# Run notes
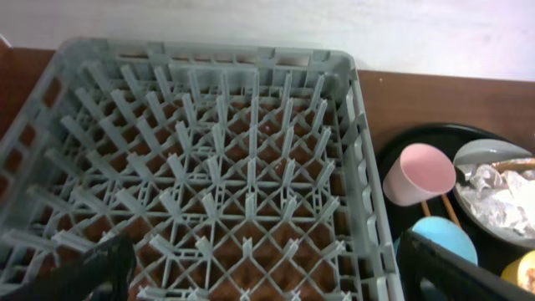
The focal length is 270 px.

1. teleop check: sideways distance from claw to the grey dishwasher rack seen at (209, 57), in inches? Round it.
Just about 4 in left.
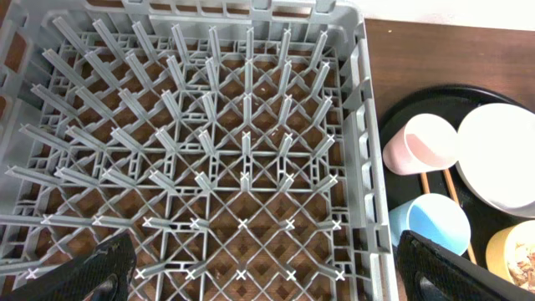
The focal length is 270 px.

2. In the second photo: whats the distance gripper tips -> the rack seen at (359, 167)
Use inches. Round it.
The gap is 12 in.
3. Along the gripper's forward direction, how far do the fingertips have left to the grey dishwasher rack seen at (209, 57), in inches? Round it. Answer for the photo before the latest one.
Approx. 17 in.
